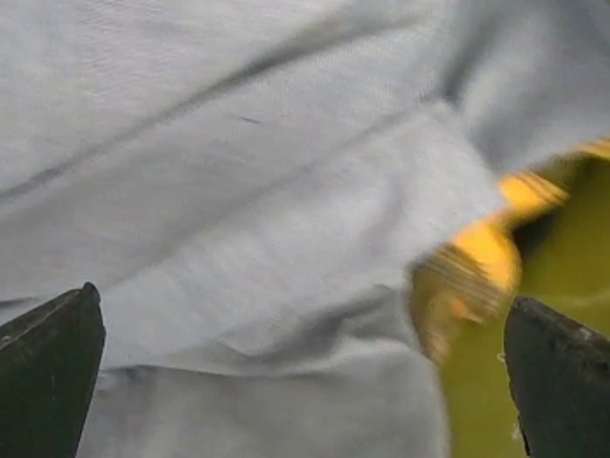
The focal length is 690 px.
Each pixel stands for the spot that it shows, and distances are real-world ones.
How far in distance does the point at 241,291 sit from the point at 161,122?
0.199ft

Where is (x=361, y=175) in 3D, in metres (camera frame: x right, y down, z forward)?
(0.016, -0.015, 0.191)

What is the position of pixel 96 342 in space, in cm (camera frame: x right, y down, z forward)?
(-4.4, 2.4, 14.6)

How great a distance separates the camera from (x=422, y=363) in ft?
0.709

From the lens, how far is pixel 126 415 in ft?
0.710

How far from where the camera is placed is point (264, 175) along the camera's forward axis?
0.184m

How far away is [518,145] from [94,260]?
12.6 cm

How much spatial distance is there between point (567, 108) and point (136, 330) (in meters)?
0.141

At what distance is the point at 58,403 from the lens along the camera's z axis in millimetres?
124

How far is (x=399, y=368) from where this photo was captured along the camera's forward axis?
0.707 ft

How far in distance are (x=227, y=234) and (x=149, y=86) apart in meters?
0.051

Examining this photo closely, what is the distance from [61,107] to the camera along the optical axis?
0.157 meters

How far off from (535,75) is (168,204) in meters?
0.110

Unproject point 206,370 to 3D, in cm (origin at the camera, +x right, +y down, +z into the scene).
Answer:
(-3.2, 4.5, 22.0)

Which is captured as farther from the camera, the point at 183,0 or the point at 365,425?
the point at 365,425

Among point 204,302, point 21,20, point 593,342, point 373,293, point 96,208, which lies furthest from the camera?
point 373,293

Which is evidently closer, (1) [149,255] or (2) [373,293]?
(1) [149,255]

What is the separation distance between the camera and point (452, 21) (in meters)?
0.184

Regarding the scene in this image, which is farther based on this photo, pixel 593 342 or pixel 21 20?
pixel 21 20

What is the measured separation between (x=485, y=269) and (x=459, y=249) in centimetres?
1.1

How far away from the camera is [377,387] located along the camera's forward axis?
213mm

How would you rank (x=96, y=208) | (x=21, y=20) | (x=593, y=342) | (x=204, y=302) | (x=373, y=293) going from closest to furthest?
1. (x=593, y=342)
2. (x=21, y=20)
3. (x=96, y=208)
4. (x=204, y=302)
5. (x=373, y=293)

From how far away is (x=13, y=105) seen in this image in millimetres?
155
